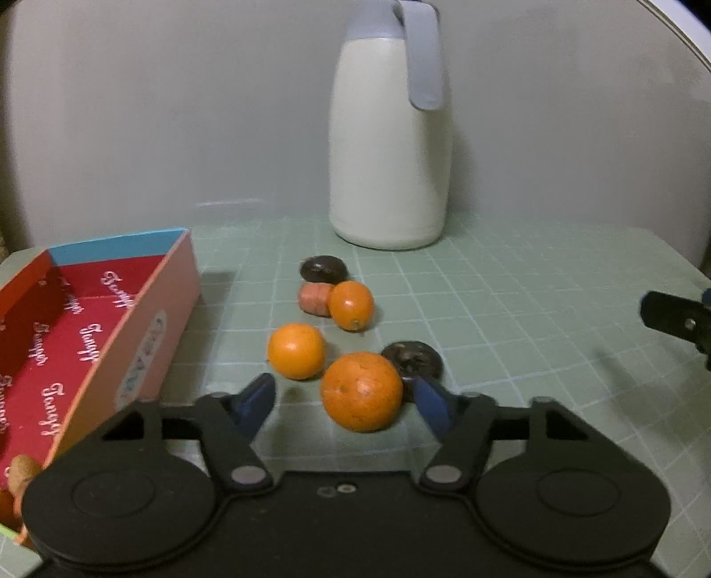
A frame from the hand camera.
If this picture were projected onto a translucent screen, which side would the colourful cardboard box located at (94,315) be on for someone watching from behind it: right or left?
right
Does the colourful cardboard box located at (94,315) appear somewhere other than right of the photo's centre?
yes
